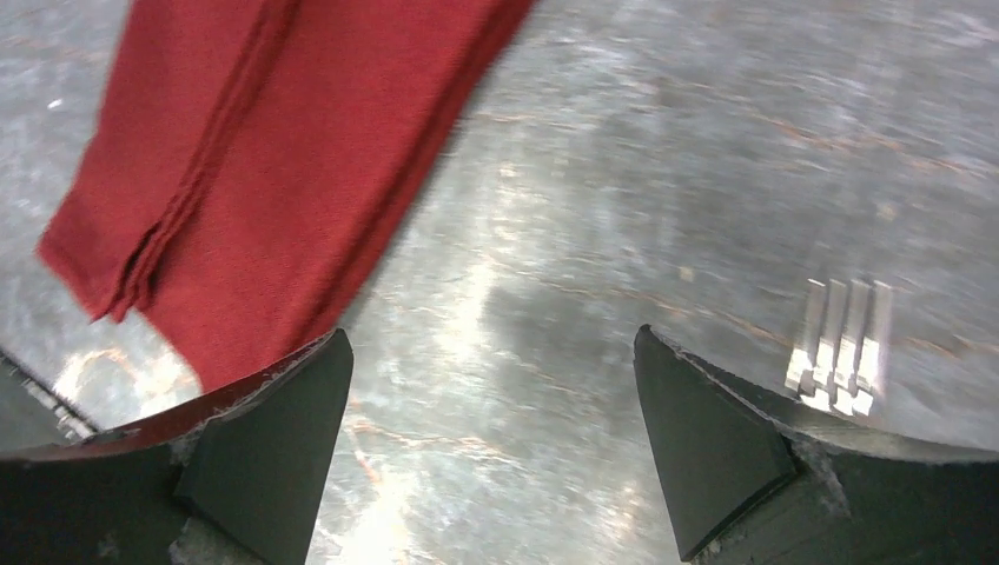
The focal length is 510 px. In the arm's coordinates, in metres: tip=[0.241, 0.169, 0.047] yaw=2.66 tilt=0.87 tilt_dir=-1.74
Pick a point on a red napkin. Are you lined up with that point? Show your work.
Red napkin: at (282, 108)
Where the gripper would land if it went straight down: (532, 321)
Offset right in the image ~ -0.108 m
Offset up in the image ~ 0.087 m
Image right, in the arm's axes = (cos(yaw), sin(yaw)) = (cos(2.66), sin(2.66)) = (-0.886, 0.463)
Image up, in the arm's axes = (-sin(yaw), cos(yaw)) = (-0.463, -0.886)
Move = offset right * image right + offset up * image up = -0.108 * (-0.886, 0.463) + 0.087 * (-0.463, -0.886) = (0.055, -0.127) m
Goal = tip + move = (0.241, 0.169) + (0.055, -0.127) = (0.296, 0.042) m
Distance to move = sqrt(0.055**2 + (-0.127)**2) = 0.138 m
Lined up (within 0.02 m)? 0.138 >= 0.02, so no
